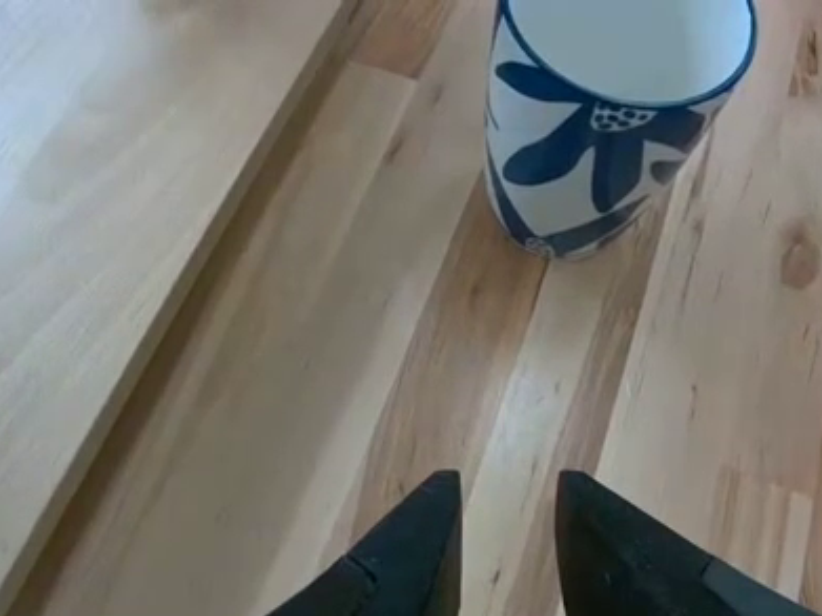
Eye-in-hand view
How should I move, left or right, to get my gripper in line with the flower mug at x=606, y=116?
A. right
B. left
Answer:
A
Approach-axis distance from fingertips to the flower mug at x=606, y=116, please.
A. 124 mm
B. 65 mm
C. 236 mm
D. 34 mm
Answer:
A
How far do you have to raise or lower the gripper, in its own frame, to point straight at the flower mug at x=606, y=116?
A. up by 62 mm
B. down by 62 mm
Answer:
A
